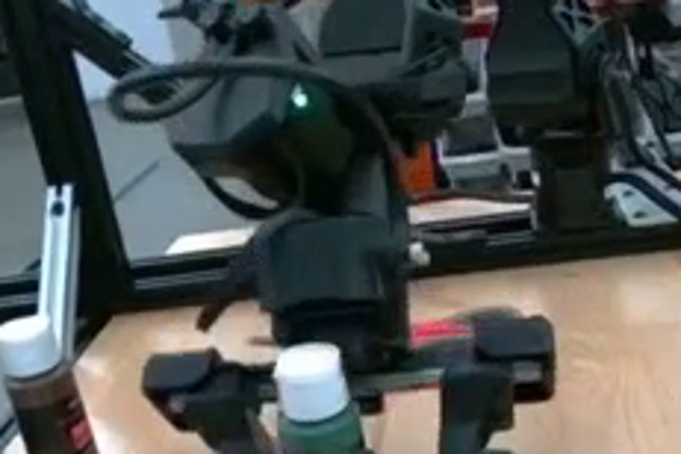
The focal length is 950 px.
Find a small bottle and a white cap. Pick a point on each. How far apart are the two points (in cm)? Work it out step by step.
Small bottle: pixel (39, 378), depth: about 46.1 cm
White cap: pixel (308, 375), depth: about 36.3 cm
Difference across the image: about 13.3 cm
Depth difference = 46.1 - 36.3 = 9.8 cm
Total distance = sqrt(difference across the image^2 + depth difference^2) = sqrt(13.3^2 + 9.8^2) = 16.5 cm
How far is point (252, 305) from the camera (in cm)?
71.7
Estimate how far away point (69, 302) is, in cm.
68.3
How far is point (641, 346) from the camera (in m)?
0.544
